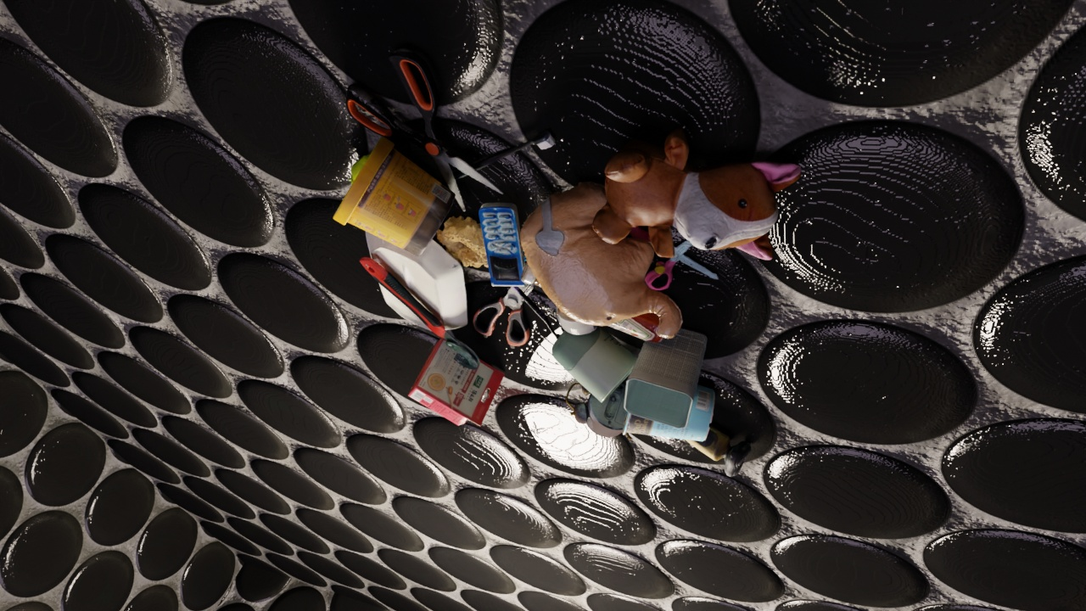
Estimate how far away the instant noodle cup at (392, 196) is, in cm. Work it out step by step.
Opposite edges: (352, 172), (448, 212)
Real span parallel to the image plane ≈ 12.9 cm
Span in the image = sqrt((448 - 352)^2 + (212 - 172)^2) = 104 px
Focal length ≈ 780 px
Distance = focal length * real span / span in the image = 780 * 12.9 / 104 = 96.8 cm
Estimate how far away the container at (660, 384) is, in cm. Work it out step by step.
Opposite edges: (681, 329), (656, 422)
Real span parallel to the image plane ≈ 13.2 cm
Span in the image = sqrt((681 - 656)^2 + (422 - 329)^2) = 96 px
Distance = focal length * real span / span in the image = 780 * 13.2 / 96 = 107.2 cm
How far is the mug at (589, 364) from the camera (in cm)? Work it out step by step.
Opposite edges: (562, 332), (619, 385)
Real span parallel to the image plane ≈ 11.3 cm
Span in the image = sqrt((619 - 562)^2 + (385 - 332)^2) = 78 px
Distance = focal length * real span / span in the image = 780 * 11.3 / 78 = 113.0 cm
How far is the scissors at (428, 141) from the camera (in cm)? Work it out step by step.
Opposite edges: (404, 53), (491, 191)
Real span parallel to the image plane ≈ 19.9 cm
Span in the image = sqrt((491 - 404)^2 + (191 - 53)^2) = 163 px
Distance = focal length * real span / span in the image = 780 * 19.9 / 163 = 95.2 cm
